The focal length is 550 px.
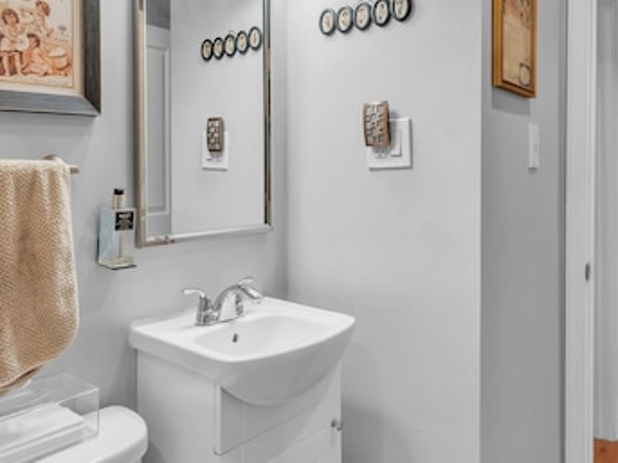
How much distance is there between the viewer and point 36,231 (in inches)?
41.7

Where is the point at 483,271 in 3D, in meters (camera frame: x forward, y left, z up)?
(1.50, -0.45, -0.10)

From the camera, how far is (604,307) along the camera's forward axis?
9.56ft

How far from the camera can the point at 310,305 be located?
73.3 inches

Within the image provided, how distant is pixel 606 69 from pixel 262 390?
245 centimetres

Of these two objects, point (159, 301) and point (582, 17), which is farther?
point (582, 17)

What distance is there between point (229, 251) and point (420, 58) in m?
0.80

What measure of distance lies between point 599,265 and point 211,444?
2.31 m

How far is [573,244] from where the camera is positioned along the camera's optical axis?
207cm

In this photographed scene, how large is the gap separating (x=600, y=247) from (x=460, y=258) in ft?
5.58

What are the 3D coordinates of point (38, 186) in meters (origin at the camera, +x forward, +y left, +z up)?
(1.05, 0.53, 0.09)

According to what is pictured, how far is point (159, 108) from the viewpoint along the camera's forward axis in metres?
1.42

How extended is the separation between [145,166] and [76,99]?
24 centimetres

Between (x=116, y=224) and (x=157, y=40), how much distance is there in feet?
1.64

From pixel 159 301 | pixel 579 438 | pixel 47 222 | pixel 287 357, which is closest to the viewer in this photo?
pixel 47 222

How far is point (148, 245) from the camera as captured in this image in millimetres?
1429

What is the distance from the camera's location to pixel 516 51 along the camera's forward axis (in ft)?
5.18

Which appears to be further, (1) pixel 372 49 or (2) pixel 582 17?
(2) pixel 582 17

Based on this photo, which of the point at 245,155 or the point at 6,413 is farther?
the point at 245,155

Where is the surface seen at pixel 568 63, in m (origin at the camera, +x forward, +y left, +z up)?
(2.01, -0.94, 0.61)

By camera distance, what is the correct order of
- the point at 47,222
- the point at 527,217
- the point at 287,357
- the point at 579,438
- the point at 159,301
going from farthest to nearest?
1. the point at 579,438
2. the point at 527,217
3. the point at 159,301
4. the point at 287,357
5. the point at 47,222

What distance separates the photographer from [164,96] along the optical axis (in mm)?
1434

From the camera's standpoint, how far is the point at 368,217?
169cm
